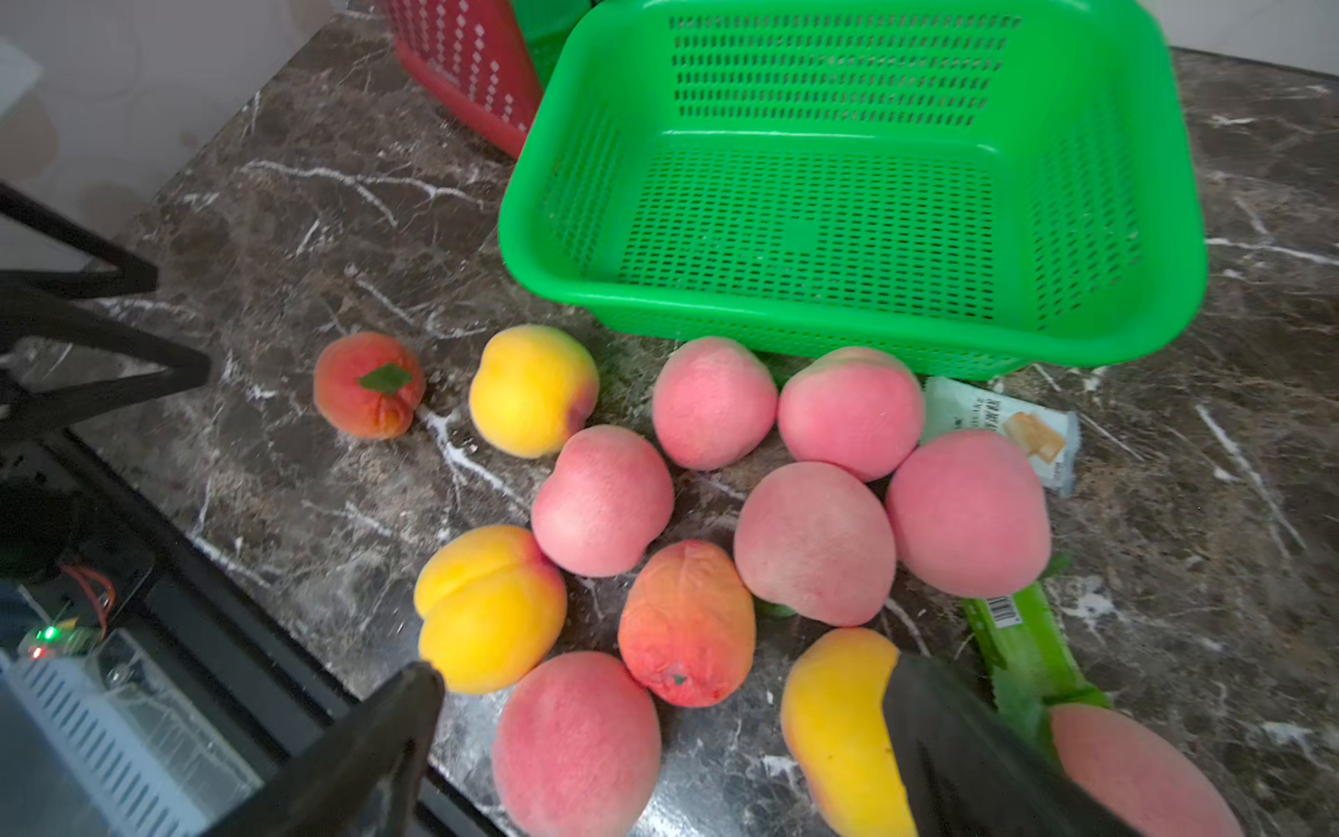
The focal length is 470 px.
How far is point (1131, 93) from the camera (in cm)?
27.1
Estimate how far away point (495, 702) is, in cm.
29.0
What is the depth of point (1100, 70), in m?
0.293
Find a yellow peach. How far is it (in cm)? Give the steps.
Position in the image: (490, 594)
Edges: (442, 548), (531, 668)
Apparent size = √((531 − 442)² + (668 − 548)²) = 149 px
Physical size ≈ 7.7 cm
Distance = focal length × physical size / apparent size = 470 × 7.7 / 149 = 24.3 cm
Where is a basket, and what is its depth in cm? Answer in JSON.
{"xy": [909, 178], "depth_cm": 37.3}
